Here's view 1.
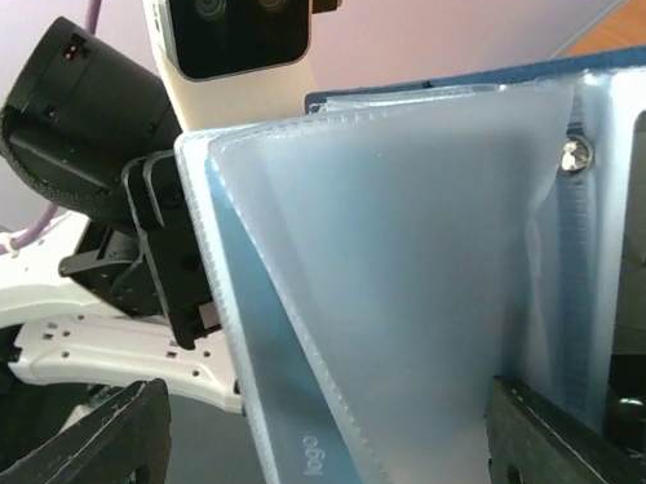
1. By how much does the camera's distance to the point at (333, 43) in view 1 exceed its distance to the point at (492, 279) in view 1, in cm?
51.5
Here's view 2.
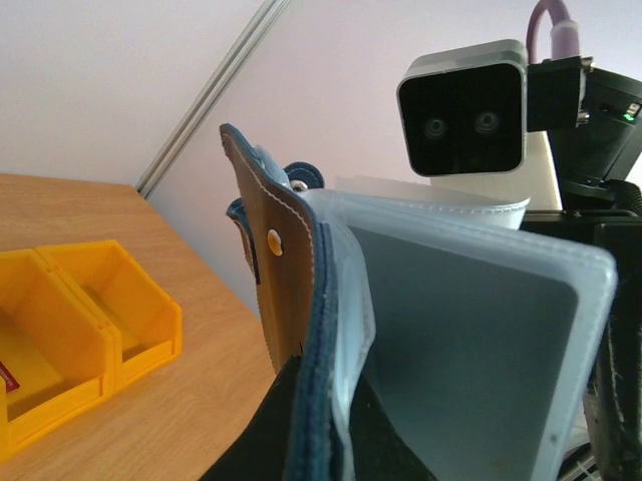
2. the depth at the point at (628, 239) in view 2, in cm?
12.2
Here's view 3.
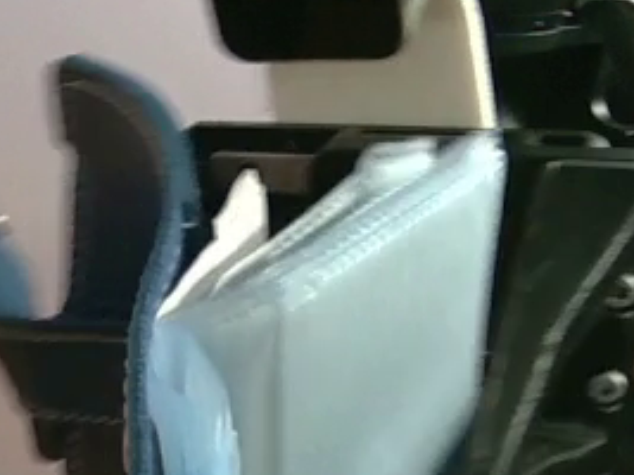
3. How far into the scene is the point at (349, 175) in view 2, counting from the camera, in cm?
78.2
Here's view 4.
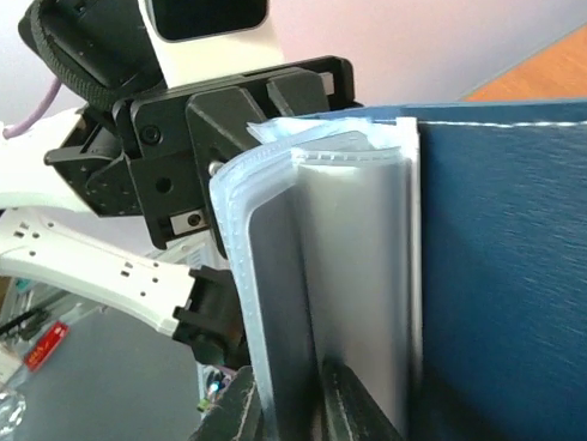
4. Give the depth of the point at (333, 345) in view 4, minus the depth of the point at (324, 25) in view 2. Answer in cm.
-68.4
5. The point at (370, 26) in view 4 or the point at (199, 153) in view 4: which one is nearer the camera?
point at (199, 153) in view 4
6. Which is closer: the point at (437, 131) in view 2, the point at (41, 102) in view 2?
point at (437, 131) in view 2
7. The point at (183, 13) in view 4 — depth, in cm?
16.1
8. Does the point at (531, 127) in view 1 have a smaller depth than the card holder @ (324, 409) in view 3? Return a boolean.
true
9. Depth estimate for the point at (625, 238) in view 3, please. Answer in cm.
17.9
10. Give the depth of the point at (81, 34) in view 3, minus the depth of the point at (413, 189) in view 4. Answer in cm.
62.5
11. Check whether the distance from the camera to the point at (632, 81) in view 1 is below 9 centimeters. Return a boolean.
true
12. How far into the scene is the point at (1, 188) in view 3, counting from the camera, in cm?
72.2
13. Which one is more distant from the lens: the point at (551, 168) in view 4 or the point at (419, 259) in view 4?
point at (419, 259) in view 4
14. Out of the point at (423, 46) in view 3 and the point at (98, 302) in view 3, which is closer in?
point at (98, 302) in view 3
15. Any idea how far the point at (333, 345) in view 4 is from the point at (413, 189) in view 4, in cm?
3.7
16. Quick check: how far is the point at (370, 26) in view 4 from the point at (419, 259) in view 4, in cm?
66.3
